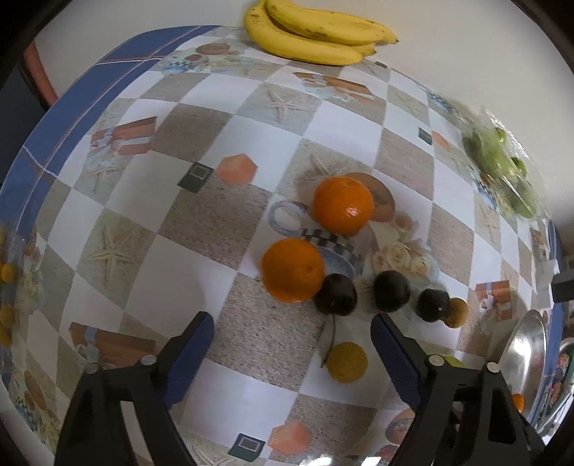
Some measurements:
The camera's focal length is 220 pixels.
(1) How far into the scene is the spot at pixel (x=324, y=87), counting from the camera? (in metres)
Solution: Its depth is about 0.210 metres.
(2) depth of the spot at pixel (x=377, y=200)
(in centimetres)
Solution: About 17.0 centimetres from the camera.
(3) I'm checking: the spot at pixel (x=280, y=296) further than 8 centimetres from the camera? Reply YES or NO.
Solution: YES.
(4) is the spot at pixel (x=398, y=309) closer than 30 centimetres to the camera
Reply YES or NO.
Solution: YES.
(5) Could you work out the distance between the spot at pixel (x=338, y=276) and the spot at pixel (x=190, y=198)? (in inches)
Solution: Straight line: 4.6 inches.
